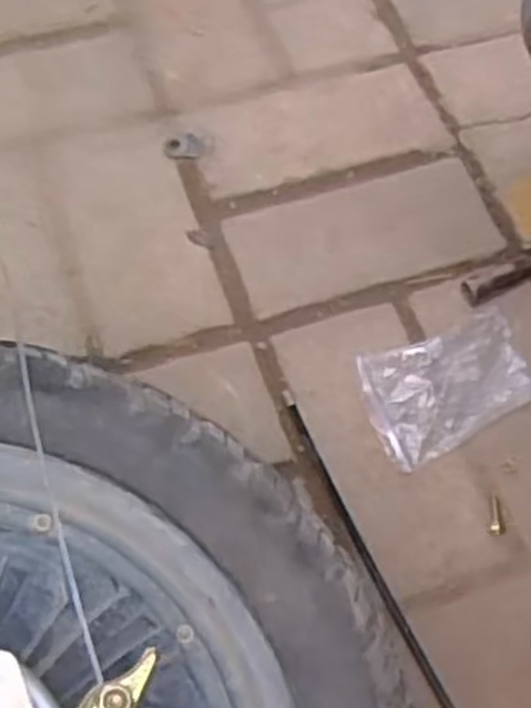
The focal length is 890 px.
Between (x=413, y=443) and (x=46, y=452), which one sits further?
(x=413, y=443)

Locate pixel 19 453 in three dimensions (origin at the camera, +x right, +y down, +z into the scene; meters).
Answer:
(-0.095, 0.039, 0.353)

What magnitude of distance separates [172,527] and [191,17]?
49.3cm

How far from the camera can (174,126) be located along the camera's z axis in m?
0.67

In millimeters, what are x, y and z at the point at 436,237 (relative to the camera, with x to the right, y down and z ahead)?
(121, -82, 623)

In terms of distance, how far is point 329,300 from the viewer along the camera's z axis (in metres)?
0.60

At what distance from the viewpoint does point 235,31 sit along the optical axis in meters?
0.71

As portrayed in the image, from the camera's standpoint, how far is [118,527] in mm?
353

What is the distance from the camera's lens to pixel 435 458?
538 mm

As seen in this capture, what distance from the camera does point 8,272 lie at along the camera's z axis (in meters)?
0.61

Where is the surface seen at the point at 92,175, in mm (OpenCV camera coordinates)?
(-123, -127, 649)

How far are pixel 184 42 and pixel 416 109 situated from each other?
0.616 feet

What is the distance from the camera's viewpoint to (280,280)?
60.7 centimetres

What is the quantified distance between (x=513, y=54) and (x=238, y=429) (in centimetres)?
38.2

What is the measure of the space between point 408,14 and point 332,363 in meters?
0.33

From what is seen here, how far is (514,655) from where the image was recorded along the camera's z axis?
1.587ft

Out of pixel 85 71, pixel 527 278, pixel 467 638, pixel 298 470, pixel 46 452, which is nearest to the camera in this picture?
pixel 46 452

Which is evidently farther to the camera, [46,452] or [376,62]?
[376,62]

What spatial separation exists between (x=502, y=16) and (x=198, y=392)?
40.9 centimetres

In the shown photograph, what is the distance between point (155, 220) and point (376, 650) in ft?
1.24

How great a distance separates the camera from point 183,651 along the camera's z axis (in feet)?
1.08

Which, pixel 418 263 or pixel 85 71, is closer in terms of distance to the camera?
pixel 418 263

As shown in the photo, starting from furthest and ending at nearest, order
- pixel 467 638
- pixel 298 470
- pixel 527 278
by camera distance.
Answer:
pixel 527 278 → pixel 298 470 → pixel 467 638
